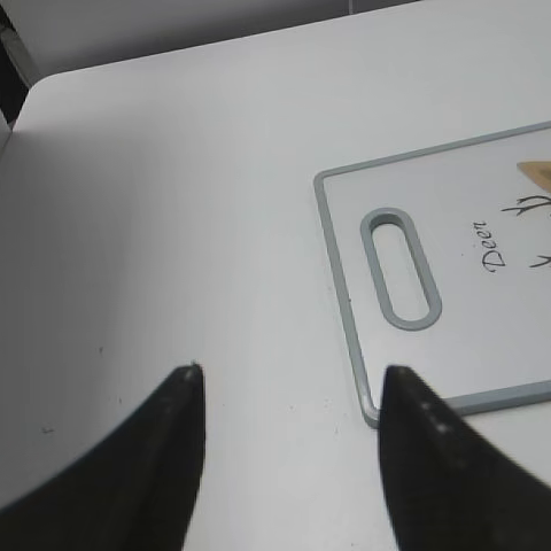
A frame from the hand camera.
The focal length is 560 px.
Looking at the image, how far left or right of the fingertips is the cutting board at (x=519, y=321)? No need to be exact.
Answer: right 146 millimetres
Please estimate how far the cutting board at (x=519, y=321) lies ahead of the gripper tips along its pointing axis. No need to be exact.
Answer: roughly 221 millimetres
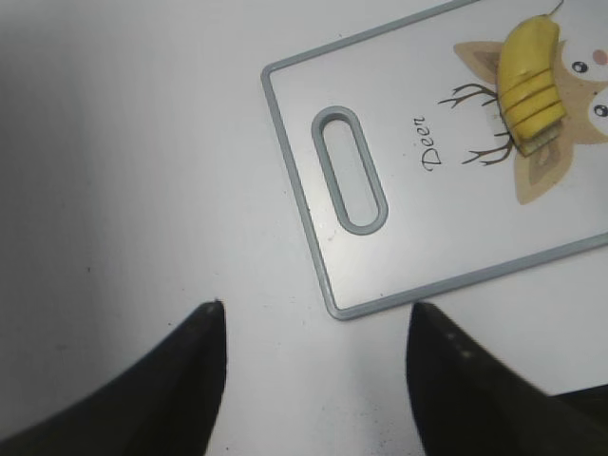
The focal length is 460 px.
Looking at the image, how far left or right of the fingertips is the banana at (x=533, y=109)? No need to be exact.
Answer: right 154 millimetres
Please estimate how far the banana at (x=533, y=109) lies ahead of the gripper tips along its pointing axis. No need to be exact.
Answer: roughly 232 millimetres
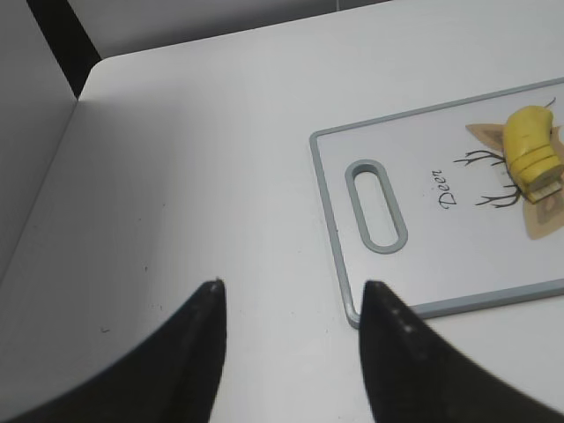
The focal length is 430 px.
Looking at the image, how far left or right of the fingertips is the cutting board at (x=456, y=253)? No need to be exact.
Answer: right 137 millimetres
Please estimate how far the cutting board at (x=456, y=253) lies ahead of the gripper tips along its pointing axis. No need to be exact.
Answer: roughly 218 millimetres
